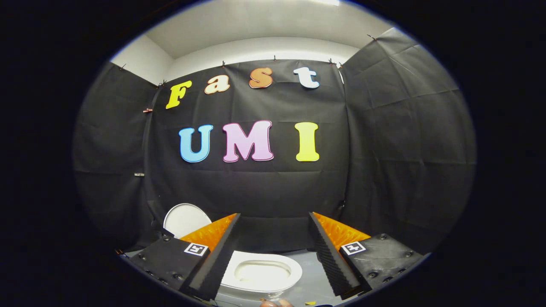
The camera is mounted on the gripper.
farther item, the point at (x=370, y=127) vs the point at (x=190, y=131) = point at (x=190, y=131)
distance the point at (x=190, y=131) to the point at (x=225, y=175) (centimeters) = 50.5
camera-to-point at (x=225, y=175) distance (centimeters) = 95.2
